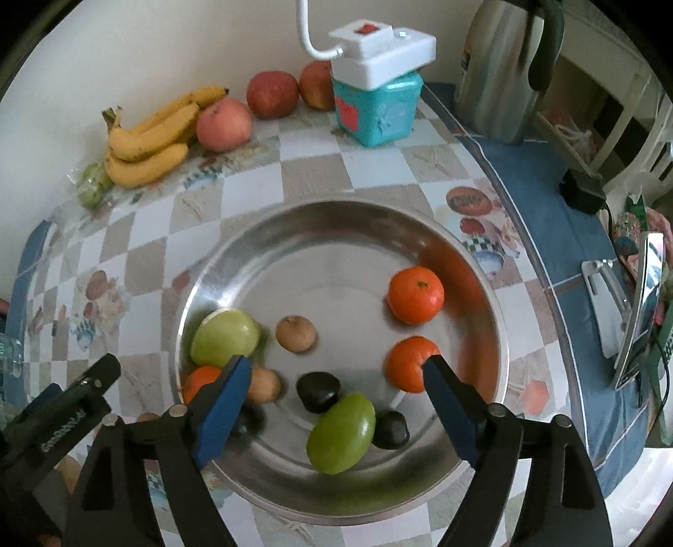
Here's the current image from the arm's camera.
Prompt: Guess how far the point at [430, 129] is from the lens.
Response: 27 cm

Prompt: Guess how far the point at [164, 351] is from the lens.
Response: 19 cm

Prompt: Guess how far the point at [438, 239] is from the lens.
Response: 18 cm

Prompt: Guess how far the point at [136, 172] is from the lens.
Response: 25 cm

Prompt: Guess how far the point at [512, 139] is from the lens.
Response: 26 cm

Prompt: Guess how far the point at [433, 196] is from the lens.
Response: 23 cm

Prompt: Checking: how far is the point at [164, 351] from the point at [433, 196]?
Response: 29 cm

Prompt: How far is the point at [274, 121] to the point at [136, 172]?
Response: 21 cm

